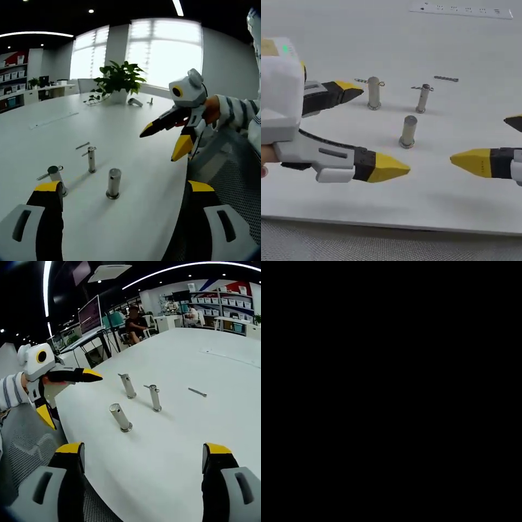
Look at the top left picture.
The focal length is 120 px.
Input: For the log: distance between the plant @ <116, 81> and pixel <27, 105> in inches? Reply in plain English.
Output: distance from the plant @ <116, 81> to pixel <27, 105> is roughly 32 inches
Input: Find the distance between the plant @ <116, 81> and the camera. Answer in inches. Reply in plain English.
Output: The estimated depth of the plant @ <116, 81> from the camera is 33 inches.
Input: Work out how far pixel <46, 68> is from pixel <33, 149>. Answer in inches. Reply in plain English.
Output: Pixel <46, 68> and pixel <33, 149> sit about 224 inches from each other.
